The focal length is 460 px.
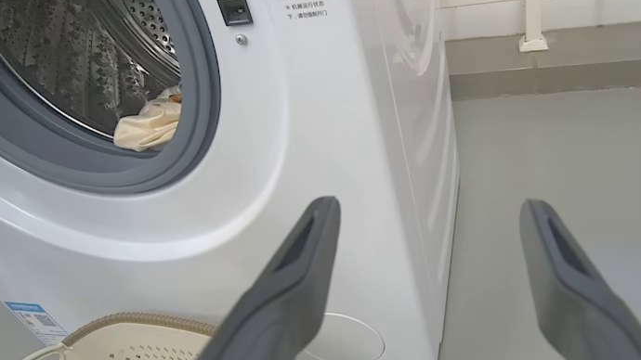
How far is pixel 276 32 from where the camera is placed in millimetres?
331

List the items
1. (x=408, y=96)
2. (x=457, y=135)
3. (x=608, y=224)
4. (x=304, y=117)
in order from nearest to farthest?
(x=304, y=117), (x=408, y=96), (x=608, y=224), (x=457, y=135)

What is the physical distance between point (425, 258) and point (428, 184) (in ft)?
0.28

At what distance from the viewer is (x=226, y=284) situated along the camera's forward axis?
53.6 cm

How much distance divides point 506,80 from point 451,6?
21.7cm

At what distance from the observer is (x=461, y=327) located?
596mm

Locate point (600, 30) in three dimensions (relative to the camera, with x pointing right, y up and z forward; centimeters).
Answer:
(69.2, 37.1, 99.4)

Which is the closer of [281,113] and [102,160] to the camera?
[281,113]

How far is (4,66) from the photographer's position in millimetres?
556

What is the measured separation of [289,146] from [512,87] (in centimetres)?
78.7

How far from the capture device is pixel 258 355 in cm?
6.9

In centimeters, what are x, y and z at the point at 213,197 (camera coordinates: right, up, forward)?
(-10.1, -1.6, 48.0)

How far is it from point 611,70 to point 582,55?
0.07 metres

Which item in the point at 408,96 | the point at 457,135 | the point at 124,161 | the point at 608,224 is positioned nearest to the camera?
the point at 408,96

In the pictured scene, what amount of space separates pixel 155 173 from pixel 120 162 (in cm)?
7.5

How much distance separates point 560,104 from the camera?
3.064 ft

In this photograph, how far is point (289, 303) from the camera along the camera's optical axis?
0.08m

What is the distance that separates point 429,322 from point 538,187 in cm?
38.2

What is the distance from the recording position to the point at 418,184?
46.7 cm

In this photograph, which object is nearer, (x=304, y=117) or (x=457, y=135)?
(x=304, y=117)

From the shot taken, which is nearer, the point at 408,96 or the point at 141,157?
the point at 408,96

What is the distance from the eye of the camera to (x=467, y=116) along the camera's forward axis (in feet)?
3.30

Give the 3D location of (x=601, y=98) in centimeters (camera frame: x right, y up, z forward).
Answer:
(62.3, 17.7, 90.6)
